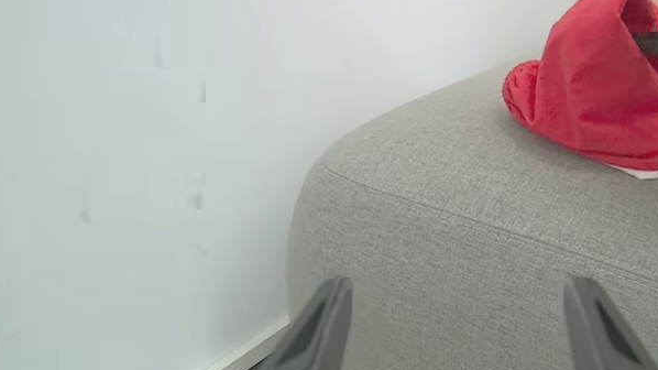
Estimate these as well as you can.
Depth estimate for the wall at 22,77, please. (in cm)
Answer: 41
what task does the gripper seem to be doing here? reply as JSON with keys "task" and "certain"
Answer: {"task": "possibly approaching or handling a red cloth item on upholstered furniture", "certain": false}
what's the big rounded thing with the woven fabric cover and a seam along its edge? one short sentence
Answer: It looks like a piece of upholstered furniture, such as a sofa or ottoman.
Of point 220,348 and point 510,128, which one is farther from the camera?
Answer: point 220,348
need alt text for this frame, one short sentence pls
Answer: Gripper view of a red fabric item resting on gray upholstered furniture beside a scuffed white wall.
